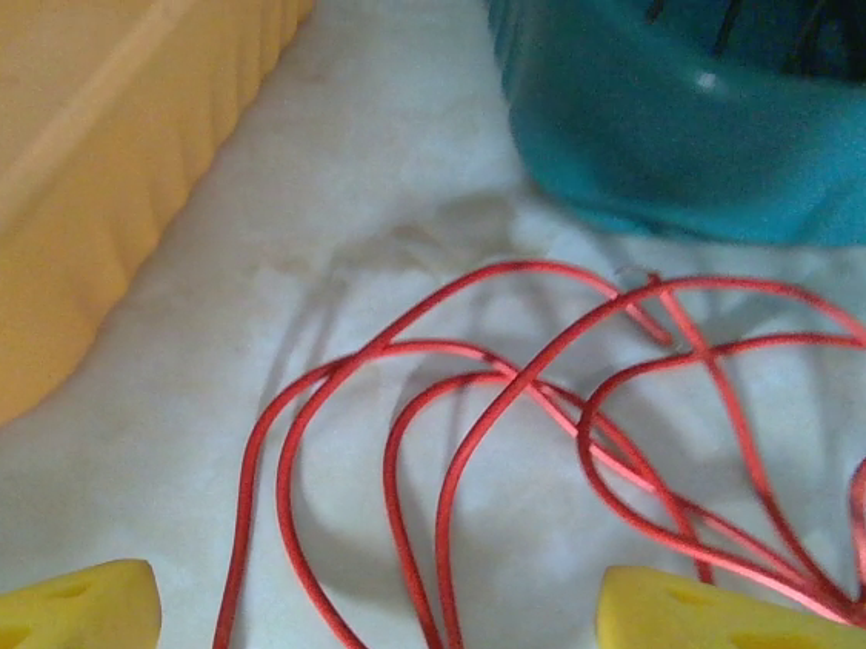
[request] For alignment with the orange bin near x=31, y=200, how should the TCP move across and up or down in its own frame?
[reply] Shift 2.1 inches to the left and 2.2 inches up.
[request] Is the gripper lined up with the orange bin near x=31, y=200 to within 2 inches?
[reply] no
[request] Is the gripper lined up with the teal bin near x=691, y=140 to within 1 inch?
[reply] no
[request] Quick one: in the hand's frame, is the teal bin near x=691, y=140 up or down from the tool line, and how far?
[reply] The TCP, moving up or down in gripper coordinates to center on the teal bin near x=691, y=140, needs to go 2.4 inches up.
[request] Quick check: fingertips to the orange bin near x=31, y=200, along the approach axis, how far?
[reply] Estimated 0.9 inches.
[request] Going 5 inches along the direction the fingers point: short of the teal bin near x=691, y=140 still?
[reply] no
